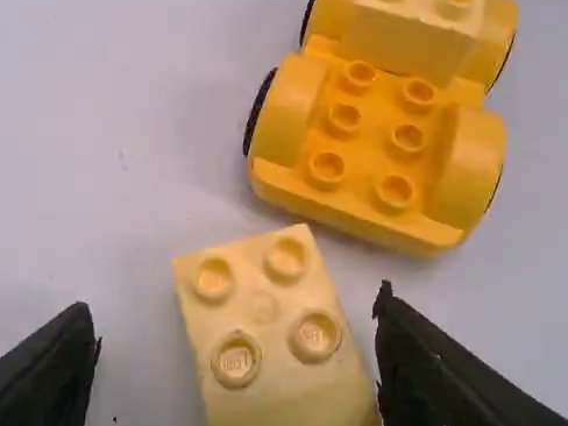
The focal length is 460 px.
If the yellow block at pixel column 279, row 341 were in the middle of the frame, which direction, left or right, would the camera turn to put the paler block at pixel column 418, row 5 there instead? right
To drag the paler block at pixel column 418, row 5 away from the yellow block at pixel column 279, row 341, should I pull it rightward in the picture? yes
